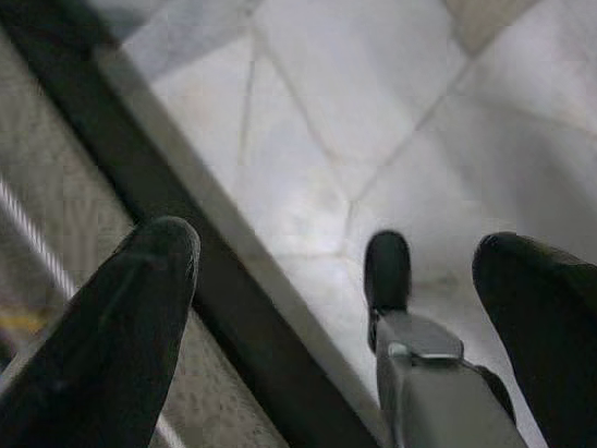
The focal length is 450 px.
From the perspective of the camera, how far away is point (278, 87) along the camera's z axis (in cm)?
66.8

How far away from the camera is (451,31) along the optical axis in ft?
2.014

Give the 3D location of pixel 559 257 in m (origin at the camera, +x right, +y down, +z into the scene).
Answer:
(0.047, 0.006, 0.078)

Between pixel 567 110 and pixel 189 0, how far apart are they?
580mm

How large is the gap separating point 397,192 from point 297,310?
0.233m

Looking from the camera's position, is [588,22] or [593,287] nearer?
[593,287]

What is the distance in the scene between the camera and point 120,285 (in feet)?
0.225

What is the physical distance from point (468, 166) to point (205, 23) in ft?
1.485

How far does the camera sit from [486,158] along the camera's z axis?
621 mm

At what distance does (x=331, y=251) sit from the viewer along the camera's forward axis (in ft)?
2.195

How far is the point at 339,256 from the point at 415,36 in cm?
33.7

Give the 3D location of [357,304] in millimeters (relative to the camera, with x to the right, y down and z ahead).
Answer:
(90, 121, 669)

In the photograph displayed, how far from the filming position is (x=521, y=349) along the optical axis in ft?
0.279

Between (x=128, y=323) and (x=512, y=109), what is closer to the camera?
(x=128, y=323)

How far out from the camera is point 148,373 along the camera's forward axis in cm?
7.6

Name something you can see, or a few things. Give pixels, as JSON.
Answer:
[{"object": "dark strip", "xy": [240, 303]}]

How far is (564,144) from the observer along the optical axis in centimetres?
60.3
